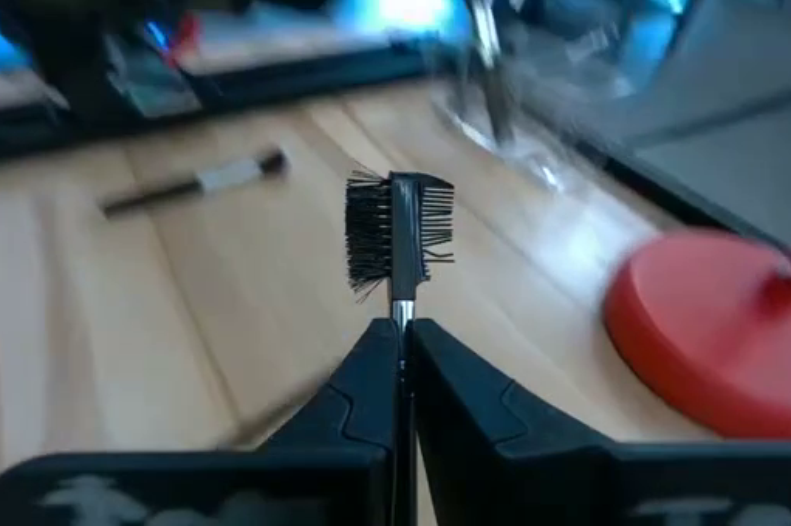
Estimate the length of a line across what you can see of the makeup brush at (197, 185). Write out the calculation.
True size ≈ 13.5 cm
Endpoints: (104, 214), (285, 159)
Size in the image = √((285 − 104)² + (214 − 159)²) = 189 px
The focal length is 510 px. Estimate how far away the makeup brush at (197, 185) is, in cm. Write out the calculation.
Distance from the camera = focal length × true size / size in the image = 510 × 13.5 / 189 = 36.4 cm
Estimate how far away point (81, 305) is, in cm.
28.9
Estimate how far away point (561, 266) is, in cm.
33.7
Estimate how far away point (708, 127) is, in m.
2.338
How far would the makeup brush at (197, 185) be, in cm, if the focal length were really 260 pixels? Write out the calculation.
Distance from the camera = focal length × true size / size in the image = 260 × 13.5 / 189 = 18.6 cm
